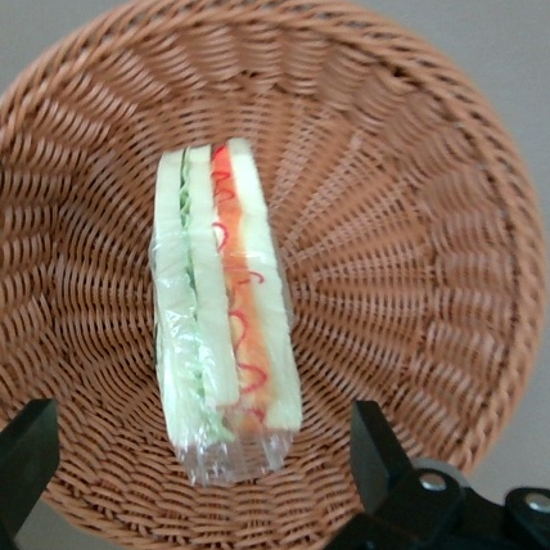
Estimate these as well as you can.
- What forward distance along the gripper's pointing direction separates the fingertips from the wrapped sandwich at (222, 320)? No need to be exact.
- 3 centimeters
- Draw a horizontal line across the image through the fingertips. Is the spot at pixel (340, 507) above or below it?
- Below
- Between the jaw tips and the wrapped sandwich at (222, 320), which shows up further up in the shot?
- The wrapped sandwich at (222, 320)
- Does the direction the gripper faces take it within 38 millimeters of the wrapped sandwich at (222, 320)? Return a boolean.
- True
